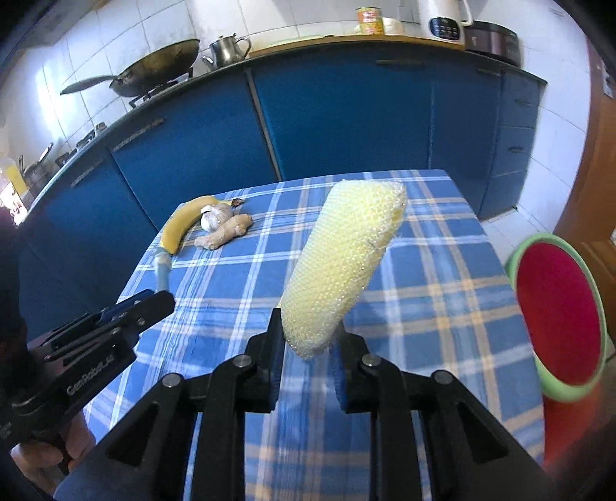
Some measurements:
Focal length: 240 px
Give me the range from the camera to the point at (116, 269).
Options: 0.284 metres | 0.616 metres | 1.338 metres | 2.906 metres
0.616 metres
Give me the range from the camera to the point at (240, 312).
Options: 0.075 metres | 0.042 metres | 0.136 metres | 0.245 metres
0.245 metres
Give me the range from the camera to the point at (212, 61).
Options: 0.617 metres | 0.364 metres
0.617 metres
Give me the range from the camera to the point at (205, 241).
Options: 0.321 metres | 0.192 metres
0.321 metres
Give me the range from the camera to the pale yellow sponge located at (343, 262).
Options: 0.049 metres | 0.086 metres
0.086 metres
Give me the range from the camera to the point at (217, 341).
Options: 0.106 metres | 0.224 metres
0.224 metres
